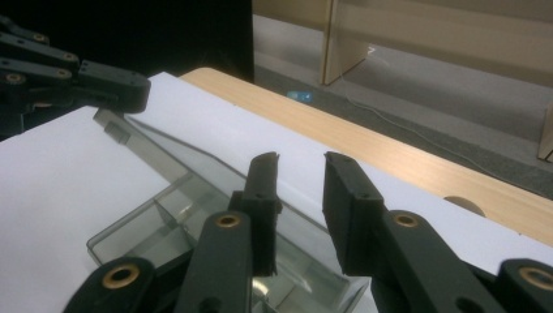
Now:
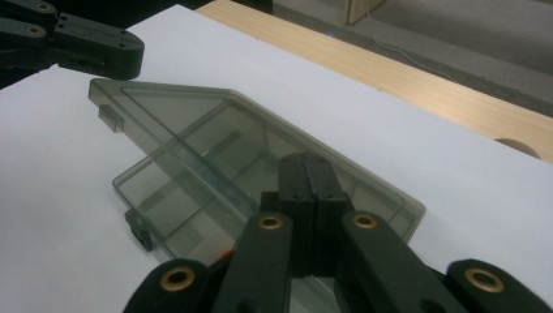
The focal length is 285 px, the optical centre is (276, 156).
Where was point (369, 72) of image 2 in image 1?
[335, 135]
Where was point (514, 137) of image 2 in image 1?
[461, 195]
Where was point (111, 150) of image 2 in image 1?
[89, 210]
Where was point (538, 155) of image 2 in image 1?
[482, 212]
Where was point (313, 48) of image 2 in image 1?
[286, 113]
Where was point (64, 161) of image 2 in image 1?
[40, 220]
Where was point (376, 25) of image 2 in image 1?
[349, 86]
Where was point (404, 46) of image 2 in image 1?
[376, 105]
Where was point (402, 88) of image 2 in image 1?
[364, 150]
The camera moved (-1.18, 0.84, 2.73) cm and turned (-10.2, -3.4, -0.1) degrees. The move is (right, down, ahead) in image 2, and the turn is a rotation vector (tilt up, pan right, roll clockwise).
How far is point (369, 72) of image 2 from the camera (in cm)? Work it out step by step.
Same point in image 1: (335, 135)
Lens distortion: small
Without the rotation = (335, 135) rotated by (10.2, 3.4, 0.1) degrees = (355, 82)
Disparity in x = 355 − 369 = -14 px
Pixels from centre = 355 − 276 = 79 px
Depth = (focal length × move right − pixels from centre × move ahead) / disparity = (285 × (-1.18) − 79 × 2.73) / (-14) = (-336.3 − 215.67) / (-14) = -551.97 / (-14) = 39.4 cm
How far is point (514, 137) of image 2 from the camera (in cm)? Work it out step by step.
Same point in image 1: (461, 195)
Lens distortion: small
Without the rotation = (461, 195) rotated by (10.2, 3.4, 0.1) degrees = (484, 145)
Disparity in x = 484 − 514 = -30 px
Pixels from centre = 484 − 276 = 208 px
Depth = (focal length × move right − pixels from centre × move ahead) / disparity = (285 × (-1.18) − 208 × 2.73) / (-30) = (-336.3 − 567.84) / (-30) = -904.14 / (-30) = 30.1 cm
